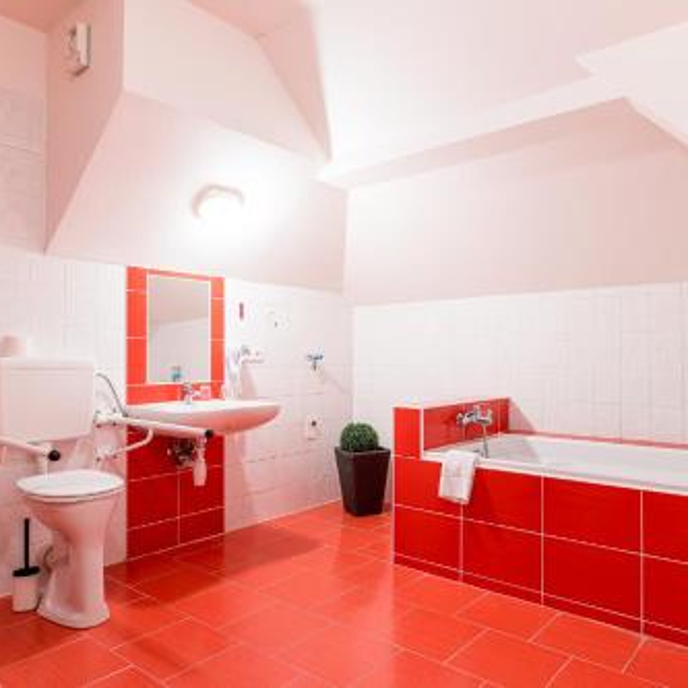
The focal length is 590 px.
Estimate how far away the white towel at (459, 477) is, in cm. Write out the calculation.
Endpoints: (462, 449), (451, 502)
Real span ≈ 25.8 cm
Apparent span = √((462 - 451)² + (502 - 449)²) = 54 px
Distance = focal length × real span / apparent span = 590 × 25.8 / 54 = 281.9 cm
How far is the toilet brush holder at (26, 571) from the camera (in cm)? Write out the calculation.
Endpoints: (27, 517), (25, 612)
Real span ≈ 40.9 cm
Apparent span = √((27 - 25)² + (612 - 517)²) = 95 px
Distance = focal length × real span / apparent span = 590 × 40.9 / 95 = 254.0 cm
